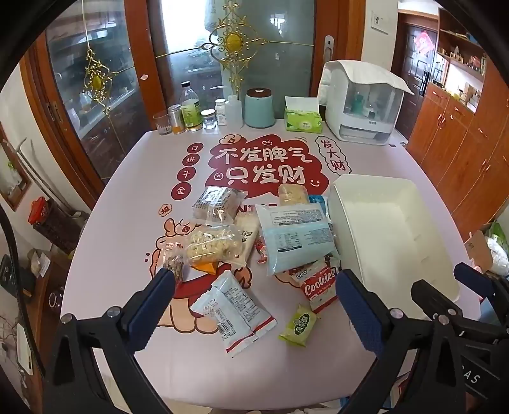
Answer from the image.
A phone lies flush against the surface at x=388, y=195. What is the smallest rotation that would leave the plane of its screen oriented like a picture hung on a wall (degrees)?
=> 6
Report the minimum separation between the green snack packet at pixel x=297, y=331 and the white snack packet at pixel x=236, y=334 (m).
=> 0.036
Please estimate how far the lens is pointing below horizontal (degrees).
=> 50
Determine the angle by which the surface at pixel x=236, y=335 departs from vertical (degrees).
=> 49
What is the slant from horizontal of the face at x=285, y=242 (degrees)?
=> 14
